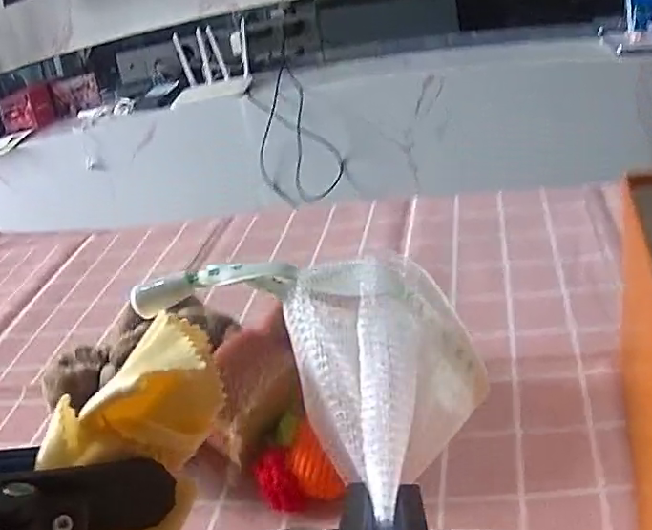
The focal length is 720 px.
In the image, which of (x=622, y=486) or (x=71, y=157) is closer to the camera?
(x=622, y=486)

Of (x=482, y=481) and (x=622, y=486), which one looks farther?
(x=482, y=481)

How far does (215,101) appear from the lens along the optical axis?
1653 mm

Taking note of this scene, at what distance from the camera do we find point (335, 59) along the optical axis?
176.4cm

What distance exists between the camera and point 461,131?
61.82 inches

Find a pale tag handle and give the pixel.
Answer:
[207,277]

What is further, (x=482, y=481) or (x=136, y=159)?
(x=136, y=159)

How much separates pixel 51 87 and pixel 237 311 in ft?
5.711

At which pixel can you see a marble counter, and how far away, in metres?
[398,110], 1.578 metres

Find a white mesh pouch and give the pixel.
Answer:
(379, 368)

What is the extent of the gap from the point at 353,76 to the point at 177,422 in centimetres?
149.9

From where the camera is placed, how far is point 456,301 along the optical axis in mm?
479

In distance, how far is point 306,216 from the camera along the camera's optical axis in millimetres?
659

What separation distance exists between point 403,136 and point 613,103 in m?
0.479

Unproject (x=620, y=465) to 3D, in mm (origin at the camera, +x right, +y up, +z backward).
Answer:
(141, -95, -315)

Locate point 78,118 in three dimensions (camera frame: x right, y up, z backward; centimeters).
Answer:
(-68.5, 41.0, -187.5)

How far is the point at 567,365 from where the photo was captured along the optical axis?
393mm

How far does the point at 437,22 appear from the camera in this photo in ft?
5.616

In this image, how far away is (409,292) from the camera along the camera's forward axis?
0.527ft

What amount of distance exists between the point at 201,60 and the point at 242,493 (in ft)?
5.351
